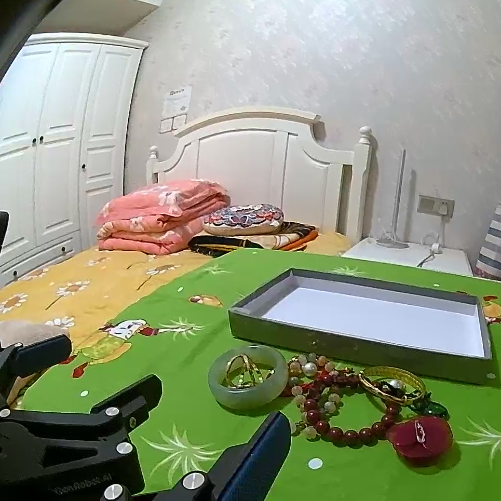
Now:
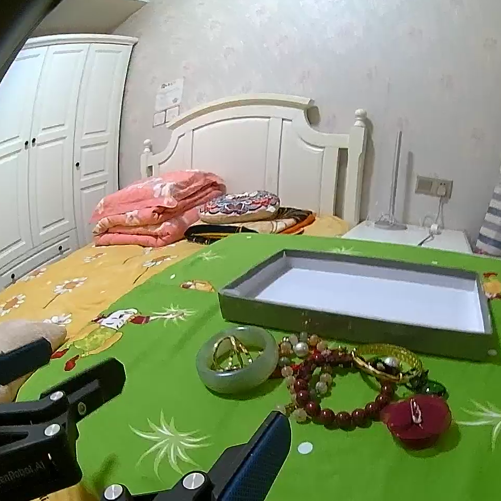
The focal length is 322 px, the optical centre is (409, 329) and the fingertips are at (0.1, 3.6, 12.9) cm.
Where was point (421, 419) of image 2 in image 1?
[424, 439]
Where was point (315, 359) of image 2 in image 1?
[324, 379]
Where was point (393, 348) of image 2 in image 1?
[397, 370]
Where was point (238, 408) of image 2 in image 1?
[248, 423]
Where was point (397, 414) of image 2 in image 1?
[402, 434]
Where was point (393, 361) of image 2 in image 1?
[398, 383]
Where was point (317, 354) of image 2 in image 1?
[325, 374]
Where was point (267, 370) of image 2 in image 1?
[278, 388]
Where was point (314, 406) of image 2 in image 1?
[323, 424]
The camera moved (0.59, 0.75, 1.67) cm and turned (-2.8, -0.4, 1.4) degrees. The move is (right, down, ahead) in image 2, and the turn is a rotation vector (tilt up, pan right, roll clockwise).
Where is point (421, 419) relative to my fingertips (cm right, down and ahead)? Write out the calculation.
Match in image 1: (424, 439)
Lens distortion: small
Without the rotation = (424, 439) rotated by (2.8, 0.4, -1.4) degrees = (428, 421)
Disparity in x = 428 − 421 = 7 px, too small to triangulate
Depth by eye ≈ 20.9 cm
Right of the camera ≈ 0.8 cm
Down from the camera ≈ 6.0 cm
Offset = (right, down, depth) − fingertips = (0.8, 6.0, 20.9) − (0.1, 3.6, 12.9) = (0.7, 2.4, 8.0) cm
Between the fingers? no
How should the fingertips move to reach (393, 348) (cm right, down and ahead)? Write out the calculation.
Match in image 1: (397, 370)
Lens distortion: small
Without the rotation = (397, 370) rotated by (2.8, 0.4, -1.4) degrees = (400, 354)
Disparity in x = 400 − 393 = 7 px, too small to triangulate
Depth by eye ≈ 29.7 cm
Right of the camera = (x − centre x) × depth / focal length = (393 − 409) × 29.7 / 322 = -1.5 cm
Down from the camera = (y − centre y) × depth / focal length = (348 − 329) × 29.7 / 322 = 1.8 cm
Offset = (right, down, depth) − fingertips = (-1.5, 1.8, 29.7) − (0.1, 3.6, 12.9) = (-1.6, -1.8, 16.8) cm
Between the fingers? no
